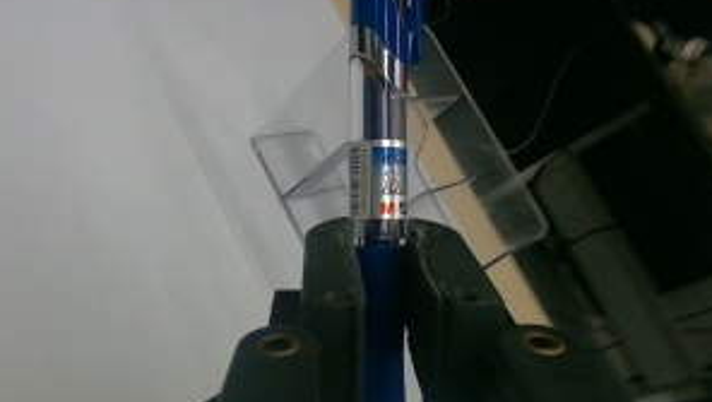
The point at column 212, row 191 is more remote from the camera than the point at column 220, row 371 by 2 inches.
The z-distance from the camera to the point at column 568, row 246 is 63 inches.
Looking through the camera, the point at column 34, row 119 is about 9 inches away.
